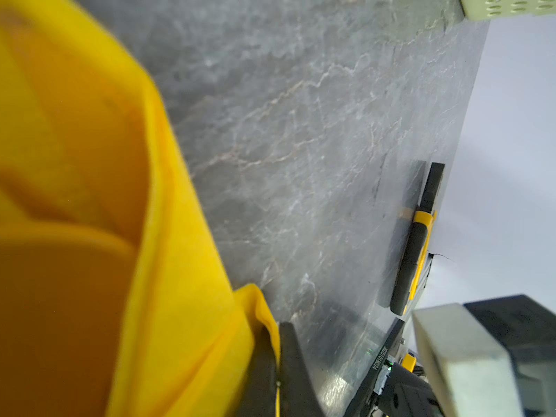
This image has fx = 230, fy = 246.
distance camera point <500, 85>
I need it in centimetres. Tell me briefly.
Looking through the camera, point <500, 85> is about 39cm away.
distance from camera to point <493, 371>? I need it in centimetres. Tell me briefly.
From the lens, point <493, 371> is about 8cm away.
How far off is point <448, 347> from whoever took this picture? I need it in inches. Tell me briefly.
Measured from the camera, point <448, 347> is 3in away.
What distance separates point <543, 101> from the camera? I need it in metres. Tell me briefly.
In this image, the depth of point <543, 101> is roughly 0.37m.
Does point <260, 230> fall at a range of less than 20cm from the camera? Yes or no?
Yes.
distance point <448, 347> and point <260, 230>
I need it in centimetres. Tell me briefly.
Measured in 3D, the distance from point <448, 347> to point <260, 230> is 8cm.
